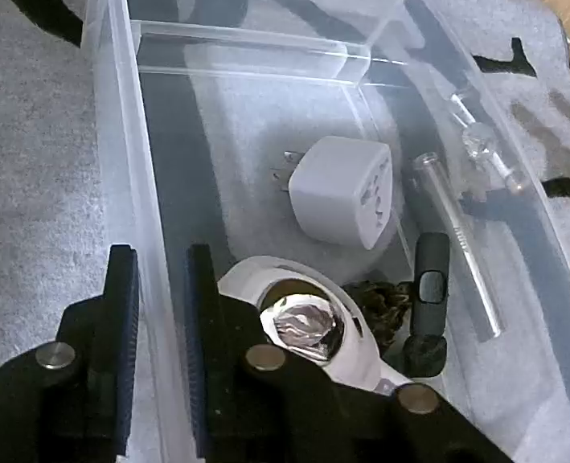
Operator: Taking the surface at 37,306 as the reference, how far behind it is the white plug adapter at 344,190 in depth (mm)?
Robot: Roughly 24 mm
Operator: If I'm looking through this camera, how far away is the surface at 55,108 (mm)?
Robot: Roughly 187 mm
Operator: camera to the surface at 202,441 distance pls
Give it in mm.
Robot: Roughly 73 mm
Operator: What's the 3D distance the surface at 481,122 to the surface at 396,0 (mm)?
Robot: Roughly 84 mm
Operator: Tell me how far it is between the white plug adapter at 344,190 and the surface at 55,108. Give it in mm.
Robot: Roughly 124 mm
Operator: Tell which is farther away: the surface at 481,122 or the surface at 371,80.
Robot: The surface at 371,80
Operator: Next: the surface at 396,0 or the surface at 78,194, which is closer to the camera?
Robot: The surface at 78,194
